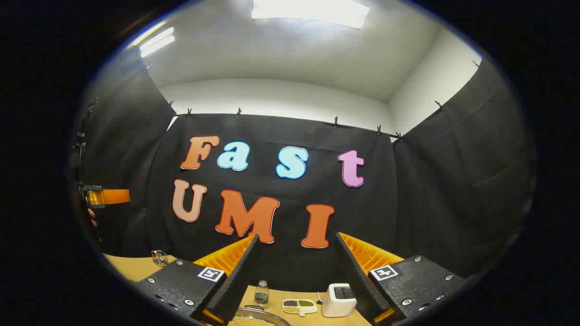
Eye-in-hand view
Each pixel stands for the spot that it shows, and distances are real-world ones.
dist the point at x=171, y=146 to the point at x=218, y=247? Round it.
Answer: 93 cm
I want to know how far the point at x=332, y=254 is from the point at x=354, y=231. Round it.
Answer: 19 cm
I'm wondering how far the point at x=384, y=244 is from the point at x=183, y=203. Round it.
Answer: 128 cm
